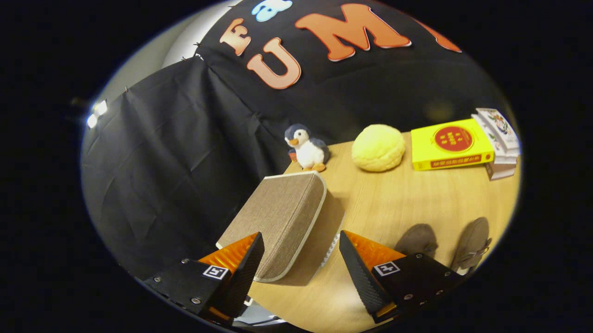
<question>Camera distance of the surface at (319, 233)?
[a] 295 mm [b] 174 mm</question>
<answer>a</answer>
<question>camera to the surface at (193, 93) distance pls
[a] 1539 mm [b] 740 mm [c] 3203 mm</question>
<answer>b</answer>
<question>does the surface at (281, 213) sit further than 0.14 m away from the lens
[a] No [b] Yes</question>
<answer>b</answer>
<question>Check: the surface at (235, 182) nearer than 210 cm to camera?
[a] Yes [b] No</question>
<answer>a</answer>
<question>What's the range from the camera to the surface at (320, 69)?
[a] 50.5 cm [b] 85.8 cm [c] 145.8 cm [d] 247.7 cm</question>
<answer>a</answer>
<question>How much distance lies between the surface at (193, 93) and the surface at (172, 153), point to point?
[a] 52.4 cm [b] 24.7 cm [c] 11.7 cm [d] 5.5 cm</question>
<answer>a</answer>
